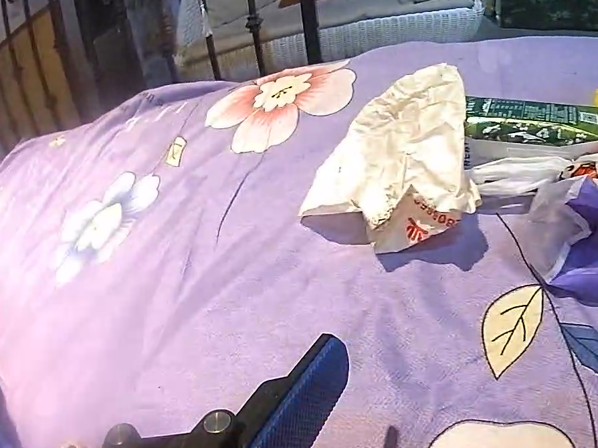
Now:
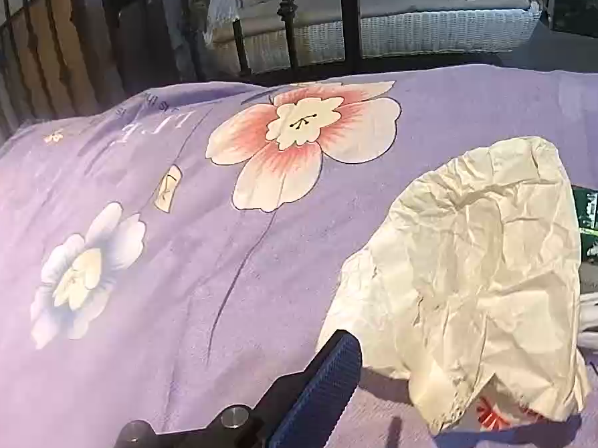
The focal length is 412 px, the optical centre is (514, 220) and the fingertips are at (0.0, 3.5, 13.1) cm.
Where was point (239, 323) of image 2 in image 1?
[241, 216]
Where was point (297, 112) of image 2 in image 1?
[276, 87]
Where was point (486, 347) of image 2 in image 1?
[406, 174]
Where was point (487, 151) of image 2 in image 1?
[411, 77]
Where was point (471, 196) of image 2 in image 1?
[401, 104]
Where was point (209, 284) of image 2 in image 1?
[217, 197]
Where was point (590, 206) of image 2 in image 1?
[485, 105]
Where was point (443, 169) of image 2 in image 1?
[383, 94]
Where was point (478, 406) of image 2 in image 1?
[407, 224]
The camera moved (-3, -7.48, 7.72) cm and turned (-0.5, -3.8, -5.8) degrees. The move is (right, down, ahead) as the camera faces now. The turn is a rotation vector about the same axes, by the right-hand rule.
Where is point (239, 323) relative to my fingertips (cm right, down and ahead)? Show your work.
In image 1: (241, 216)
Lens distortion: too large to triangulate
Depth by eye ≈ 17.0 cm
Right of the camera ≈ -13.9 cm
Down from the camera ≈ 5.3 cm
From the fingertips = (right, down, depth) - fingertips = (-13.9, 5.3, 17.0) - (0.0, 3.5, 13.1) = (-13.9, 1.8, 3.9) cm
Would closing now pinch that exact spot? no
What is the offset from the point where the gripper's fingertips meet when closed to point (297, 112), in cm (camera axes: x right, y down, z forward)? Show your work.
In image 1: (276, 87)
Lens distortion: too large to triangulate
Depth by eye ≈ 28.7 cm
Right of the camera ≈ -17.3 cm
Down from the camera ≈ -8.6 cm
From the fingertips = (right, down, depth) - fingertips = (-17.3, -8.6, 28.7) - (0.0, 3.5, 13.1) = (-17.3, -12.1, 15.6) cm
Would closing now pinch that exact spot? no
